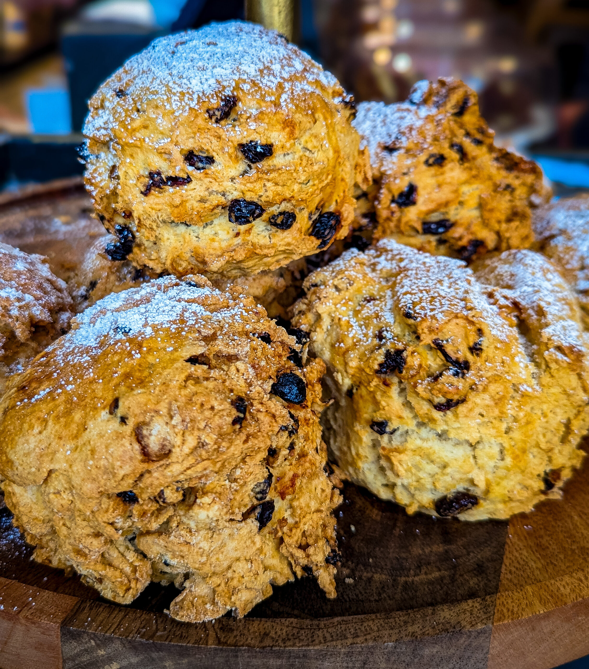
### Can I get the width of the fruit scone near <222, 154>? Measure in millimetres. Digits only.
87

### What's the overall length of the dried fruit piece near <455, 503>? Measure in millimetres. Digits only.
14

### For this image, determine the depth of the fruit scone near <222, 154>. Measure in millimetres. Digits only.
233

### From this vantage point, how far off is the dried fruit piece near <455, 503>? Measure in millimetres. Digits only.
249

